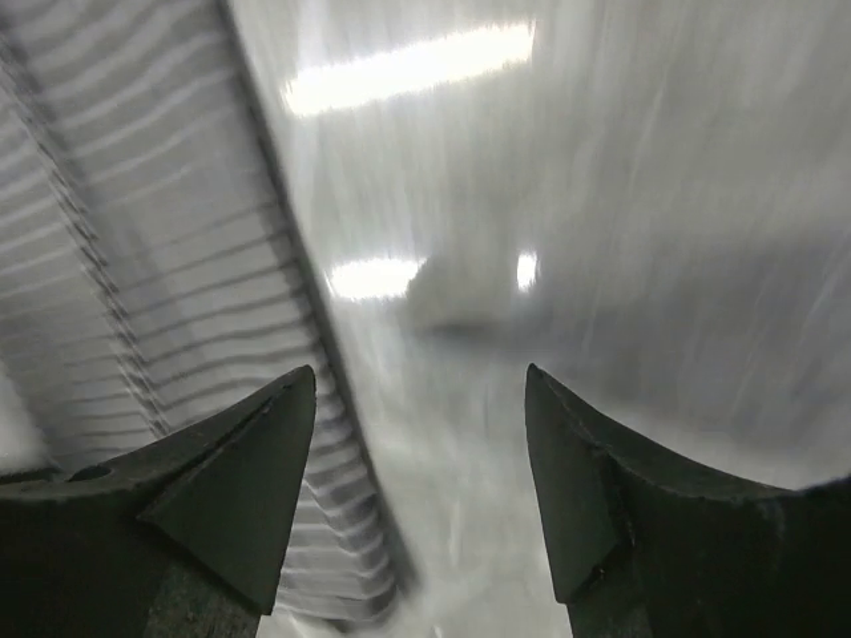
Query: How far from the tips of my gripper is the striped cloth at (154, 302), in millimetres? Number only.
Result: 128
